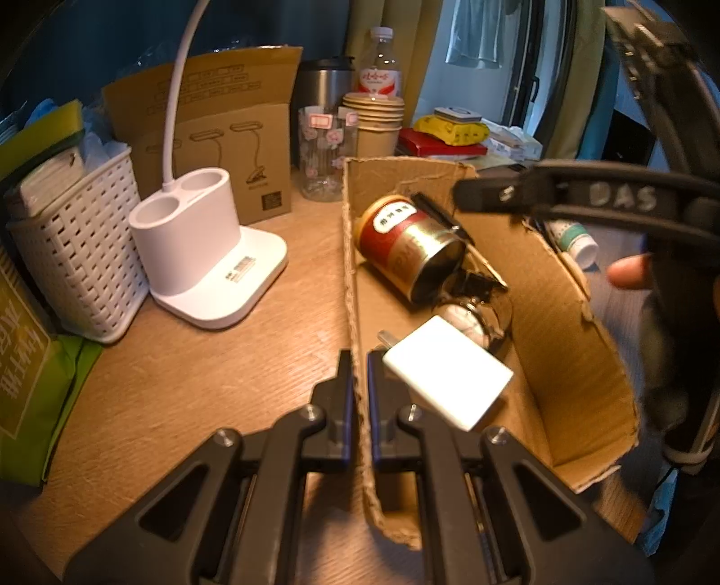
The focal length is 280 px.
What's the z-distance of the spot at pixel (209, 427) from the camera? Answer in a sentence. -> The camera is 122 millimeters from the spot at pixel (209, 427).
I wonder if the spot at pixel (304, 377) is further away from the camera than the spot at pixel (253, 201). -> No.
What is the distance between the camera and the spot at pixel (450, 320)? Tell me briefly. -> 151 millimeters, roughly.
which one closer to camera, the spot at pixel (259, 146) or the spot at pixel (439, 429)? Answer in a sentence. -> The nearer one is the spot at pixel (439, 429).
